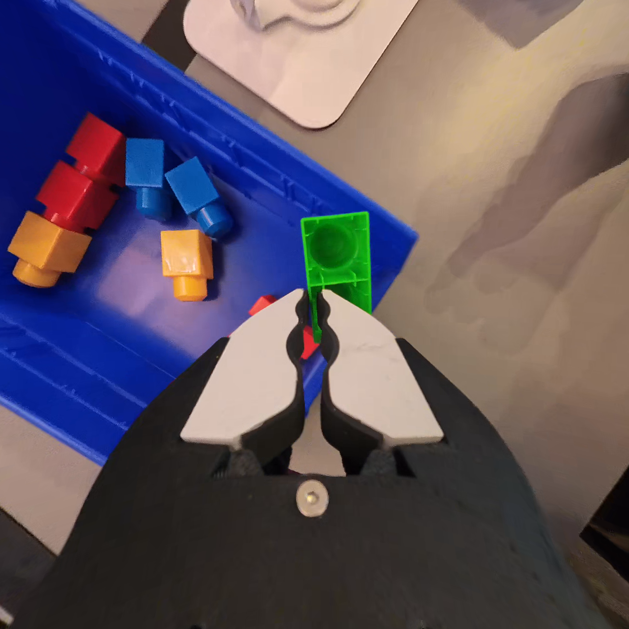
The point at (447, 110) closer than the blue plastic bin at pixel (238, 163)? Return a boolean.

false

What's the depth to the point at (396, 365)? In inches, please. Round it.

3 inches

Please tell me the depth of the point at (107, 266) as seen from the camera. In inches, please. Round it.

10 inches

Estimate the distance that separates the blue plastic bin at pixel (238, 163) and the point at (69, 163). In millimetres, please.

152 millimetres

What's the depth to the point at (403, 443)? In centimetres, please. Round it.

6 centimetres

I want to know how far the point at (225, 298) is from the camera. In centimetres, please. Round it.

25 centimetres

